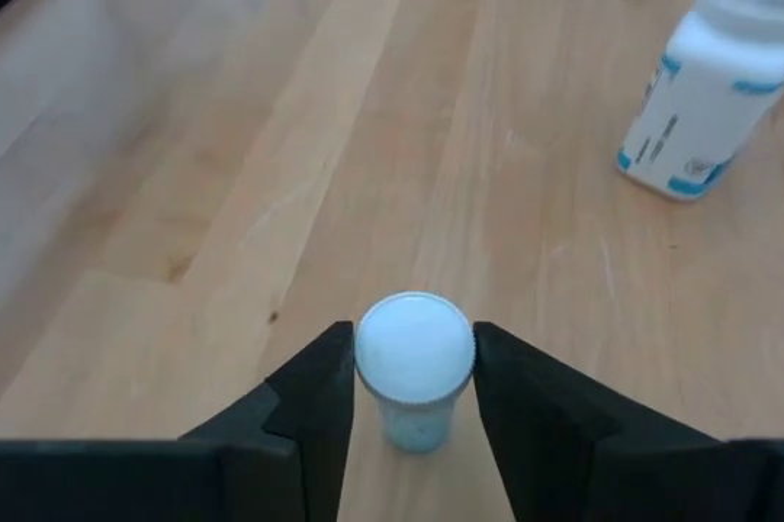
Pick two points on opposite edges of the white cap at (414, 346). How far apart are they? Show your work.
Actual size ≈ 2.5 cm
Edge pixels: (414, 292), (414, 403)
Apparent size = 403 - 292 = 111 px
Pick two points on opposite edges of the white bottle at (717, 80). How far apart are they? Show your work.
Actual size ≈ 3.8 cm
Edge pixels: (669, 44), (762, 115)
Apparent size = sqrt((762 - 669)^2 + (115 - 44)^2) = 117 px
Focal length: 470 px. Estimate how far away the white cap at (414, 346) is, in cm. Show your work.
Distance = focal length * actual size / apparent size = 470 * 2.5 / 111 = 10.6 cm
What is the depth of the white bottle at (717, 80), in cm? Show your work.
Distance = focal length * actual size / apparent size = 470 * 3.8 / 117 = 15.3 cm
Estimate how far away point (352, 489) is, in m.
0.14
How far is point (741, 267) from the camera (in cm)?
17.1
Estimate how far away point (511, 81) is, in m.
0.24
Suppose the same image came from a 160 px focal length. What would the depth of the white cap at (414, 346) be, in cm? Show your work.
Distance = focal length * actual size / apparent size = 160 * 2.5 / 111 = 3.6 cm
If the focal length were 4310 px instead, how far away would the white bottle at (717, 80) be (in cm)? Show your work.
Distance = focal length * actual size / apparent size = 4310 * 3.8 / 117 = 140.0 cm
